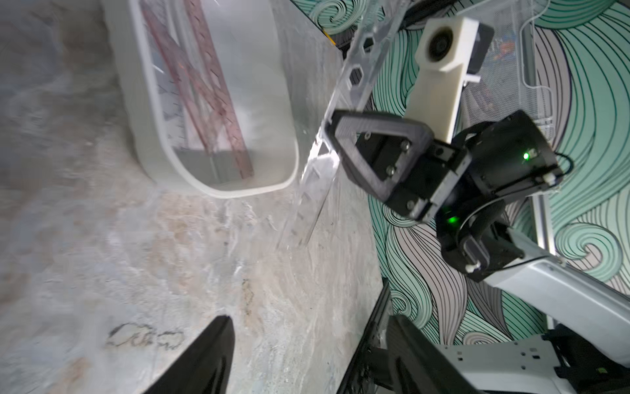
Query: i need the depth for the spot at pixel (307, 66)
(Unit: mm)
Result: 474mm
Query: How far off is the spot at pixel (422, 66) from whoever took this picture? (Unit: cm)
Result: 19.7cm
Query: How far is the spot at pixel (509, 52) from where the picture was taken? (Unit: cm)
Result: 49.8cm
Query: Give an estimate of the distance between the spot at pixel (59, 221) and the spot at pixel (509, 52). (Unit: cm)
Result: 78.1cm
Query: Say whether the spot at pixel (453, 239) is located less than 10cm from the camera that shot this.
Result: No
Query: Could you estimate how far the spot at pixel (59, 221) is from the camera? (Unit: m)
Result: 0.146m
